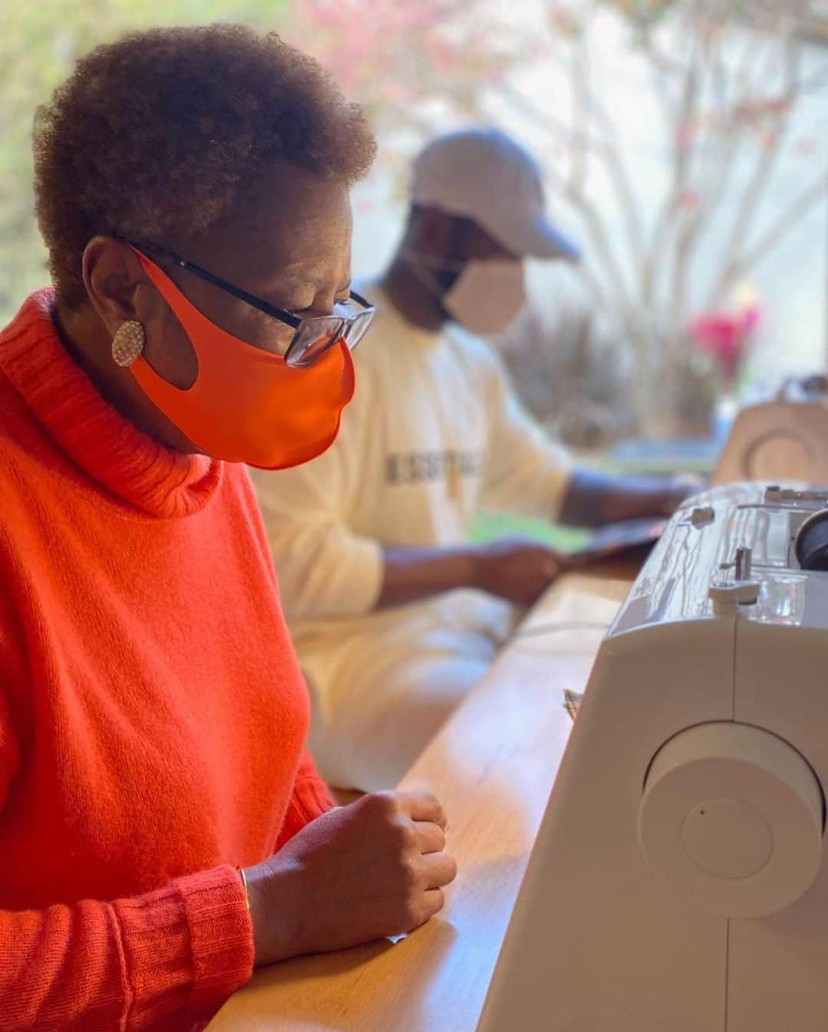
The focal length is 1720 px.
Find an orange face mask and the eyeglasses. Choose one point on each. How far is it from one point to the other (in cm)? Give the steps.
Orange face mask: pixel (248, 393), depth ≈ 108.7 cm
Eyeglasses: pixel (303, 327), depth ≈ 108.5 cm
Offset in the image plane ≈ 5.5 cm
Depth offset = 108.7 - 108.5 = 0.2 cm
Total distance = sqrt(offset in the image plane^2 + depth offset^2) = sqrt(5.5^2 + 0.2^2) = 5.5 cm
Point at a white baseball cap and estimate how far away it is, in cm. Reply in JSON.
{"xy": [489, 191], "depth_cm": 178.8}
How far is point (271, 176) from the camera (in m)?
1.045
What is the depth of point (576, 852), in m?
0.961
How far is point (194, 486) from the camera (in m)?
1.135
